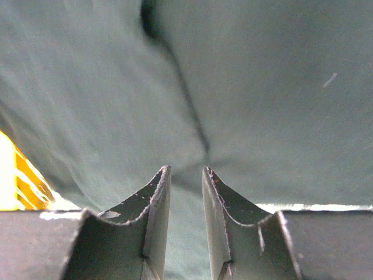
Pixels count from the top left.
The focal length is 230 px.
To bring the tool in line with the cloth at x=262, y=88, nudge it right.
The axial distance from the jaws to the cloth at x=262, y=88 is 5.4 cm.
